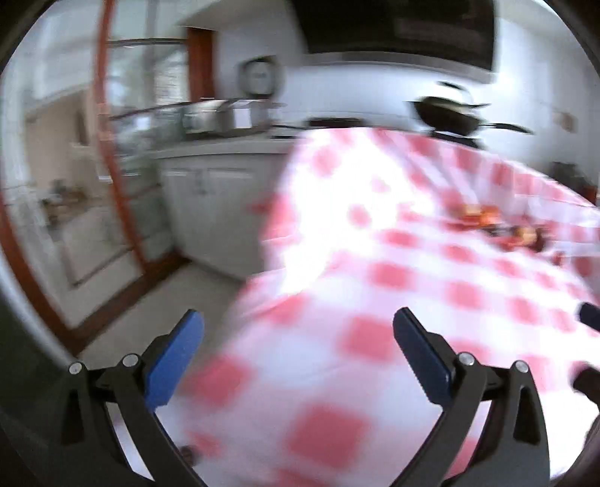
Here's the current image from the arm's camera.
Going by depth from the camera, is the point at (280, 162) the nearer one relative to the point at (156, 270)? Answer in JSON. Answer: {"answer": true}
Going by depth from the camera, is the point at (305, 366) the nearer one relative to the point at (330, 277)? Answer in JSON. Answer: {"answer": true}
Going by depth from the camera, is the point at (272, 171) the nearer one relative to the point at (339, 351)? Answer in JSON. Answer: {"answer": false}
